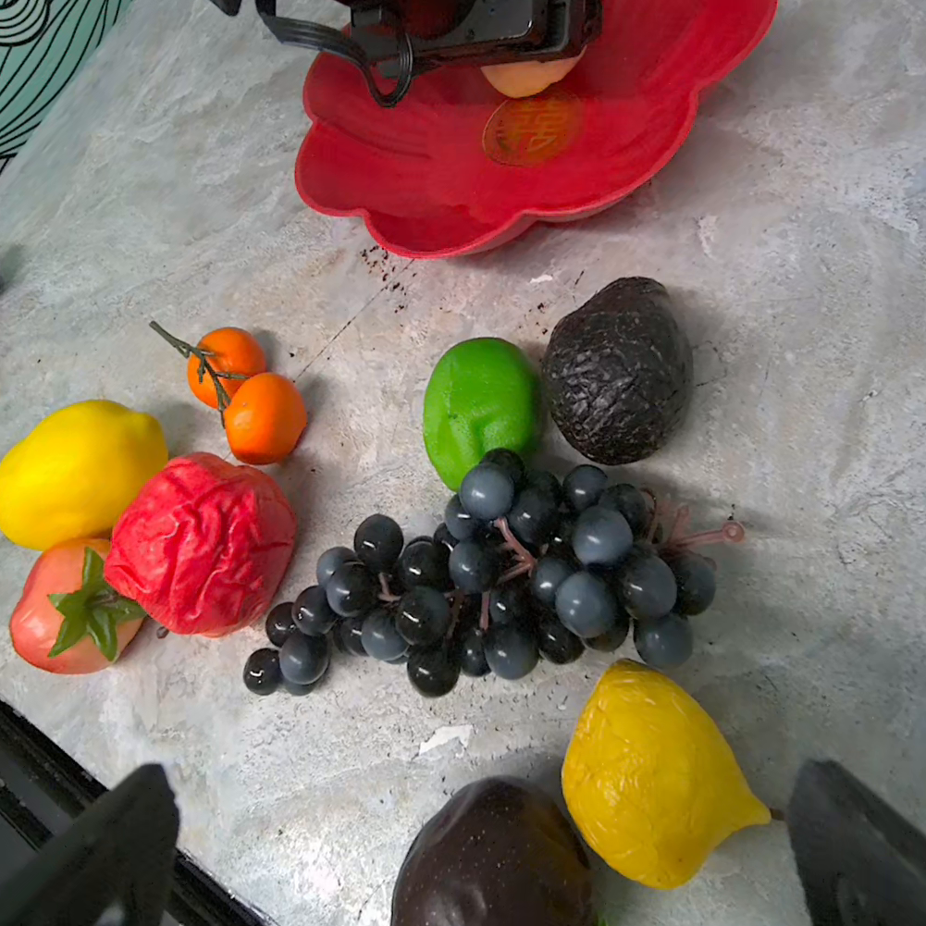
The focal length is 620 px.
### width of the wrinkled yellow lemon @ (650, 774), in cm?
About 4.7 centimeters across.

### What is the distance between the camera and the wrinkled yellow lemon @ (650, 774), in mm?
Somewhere near 168 millimeters.

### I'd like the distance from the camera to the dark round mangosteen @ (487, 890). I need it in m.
Somewhere near 0.165 meters.

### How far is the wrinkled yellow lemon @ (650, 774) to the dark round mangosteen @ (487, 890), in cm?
About 5.2 centimeters, straight-line.

